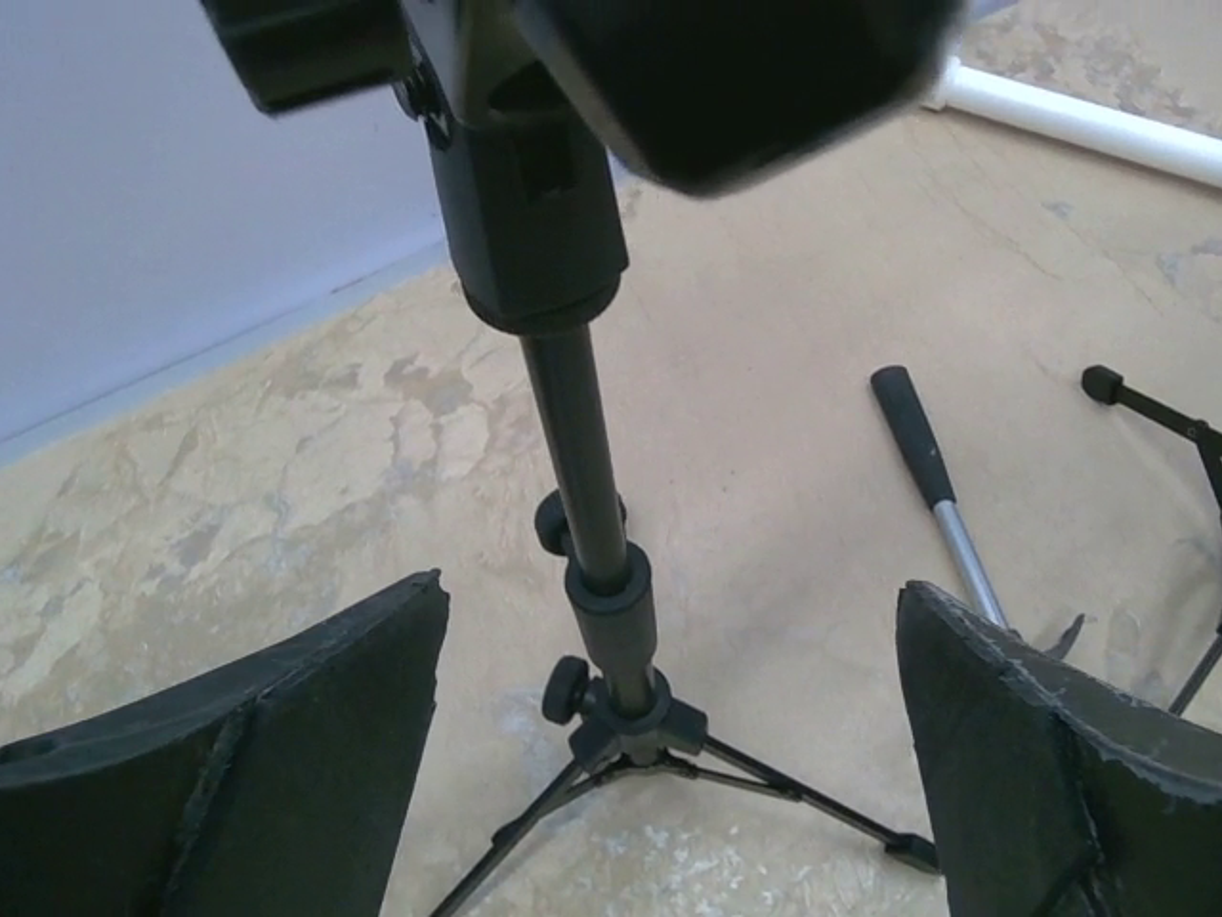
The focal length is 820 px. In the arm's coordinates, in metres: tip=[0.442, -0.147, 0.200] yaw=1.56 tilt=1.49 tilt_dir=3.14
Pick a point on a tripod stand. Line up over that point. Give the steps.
Tripod stand: pixel (592, 514)
Where the gripper would land: (698, 840)
Offset right in the image ≈ -0.015 m
Offset up in the image ≈ 0.014 m
Image right, in the arm's axes = (cos(yaw), sin(yaw)) = (cos(1.56), sin(1.56)) = (0.011, 1.000)
Image up, in the arm's axes = (-sin(yaw), cos(yaw)) = (-1.000, 0.011)
Move = offset right × image right + offset up × image up = -0.015 × (0.011, 1.000) + 0.014 × (-1.000, 0.011) = (-0.014, -0.015) m
Goal = tip + move = (0.442, -0.147) + (-0.014, -0.015) = (0.428, -0.162) m
Distance to move = √((-0.014)² + (-0.015)²) = 0.021 m
Already lined up (within 0.02 m)? 0.021 ≥ 0.02, so no
